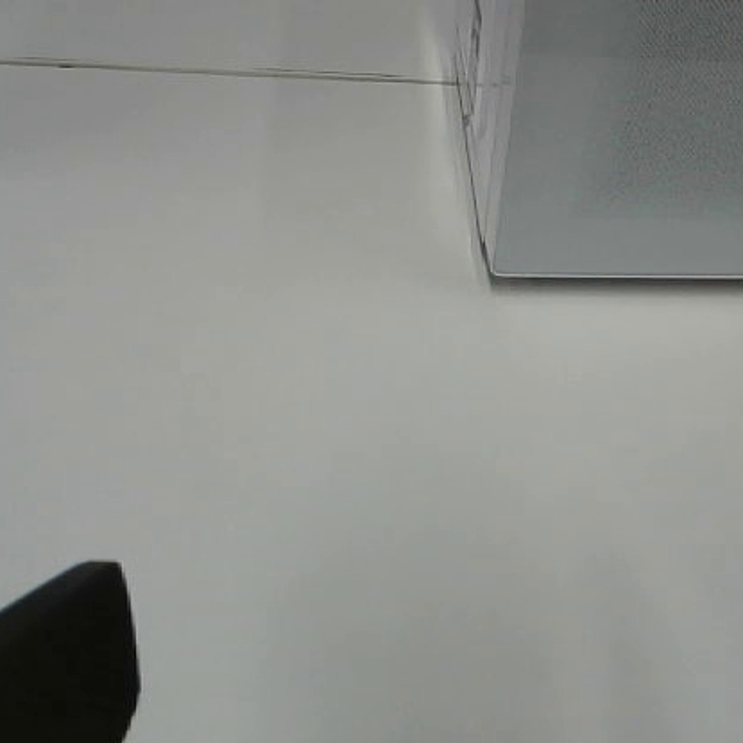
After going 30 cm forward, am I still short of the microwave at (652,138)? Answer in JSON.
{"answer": true}
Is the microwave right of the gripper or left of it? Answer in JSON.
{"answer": "right"}
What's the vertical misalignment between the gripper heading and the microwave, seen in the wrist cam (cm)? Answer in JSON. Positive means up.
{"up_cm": 3.2}
